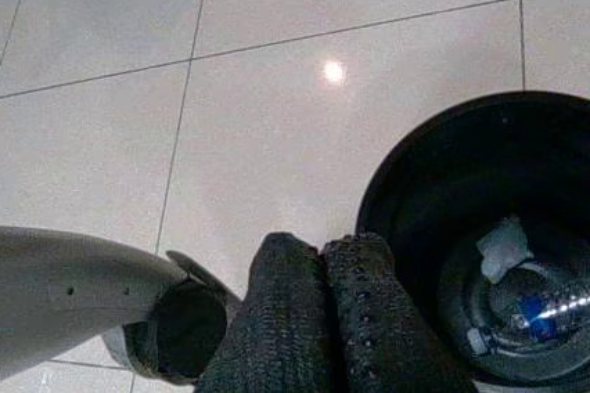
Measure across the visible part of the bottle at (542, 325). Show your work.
Physical size ≈ 6.0 cm
Opposite edges: (533, 293), (548, 347)
Size in pixels = √((548 − 533)² + (347 − 293)²) = 56 px
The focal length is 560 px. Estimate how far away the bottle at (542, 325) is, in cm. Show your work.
Distance = focal length × physical size / size in pixels = 560 × 6.0 / 56 = 60.0 cm
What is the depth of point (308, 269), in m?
0.079
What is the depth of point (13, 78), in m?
1.233
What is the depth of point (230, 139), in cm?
90.7
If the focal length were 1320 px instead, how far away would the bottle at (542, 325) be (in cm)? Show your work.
Distance = focal length × physical size / size in pixels = 1320 × 6.0 / 56 = 141.4 cm
